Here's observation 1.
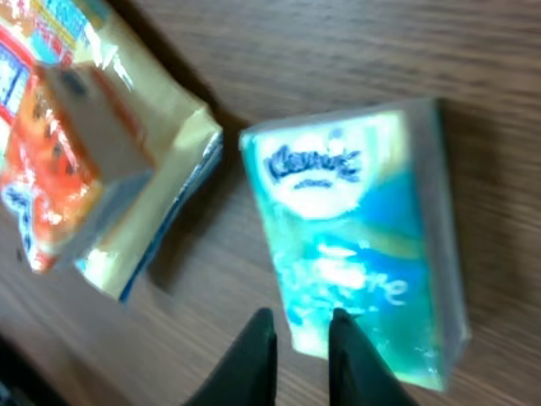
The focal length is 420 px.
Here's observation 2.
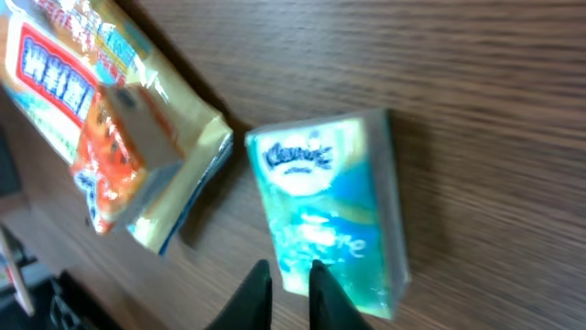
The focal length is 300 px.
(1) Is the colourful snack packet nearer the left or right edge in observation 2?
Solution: left
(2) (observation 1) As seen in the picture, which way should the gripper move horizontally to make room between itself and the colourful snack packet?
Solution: right
